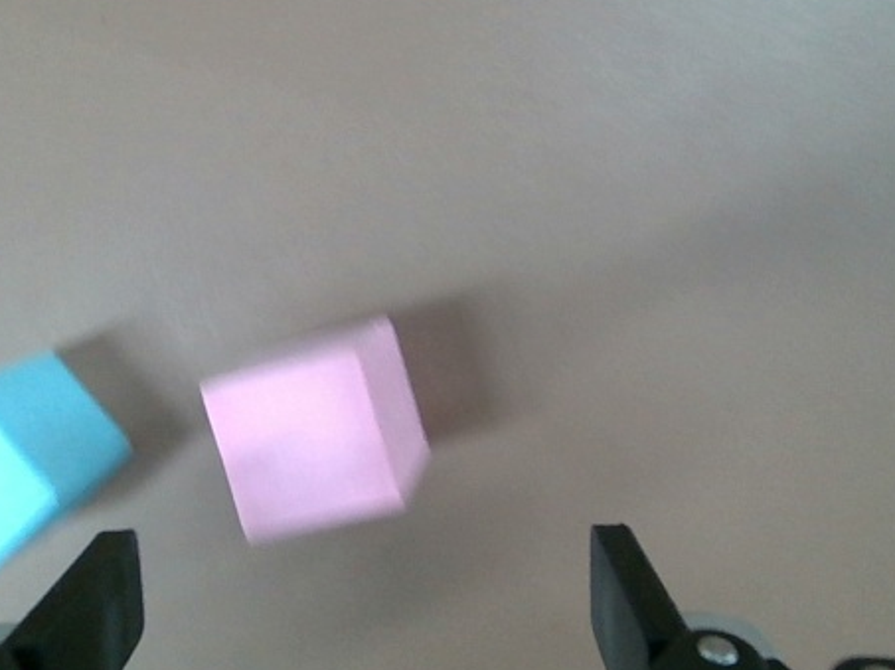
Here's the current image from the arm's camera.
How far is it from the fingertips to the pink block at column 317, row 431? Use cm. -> about 11.0 centimetres
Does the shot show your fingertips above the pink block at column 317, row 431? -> no
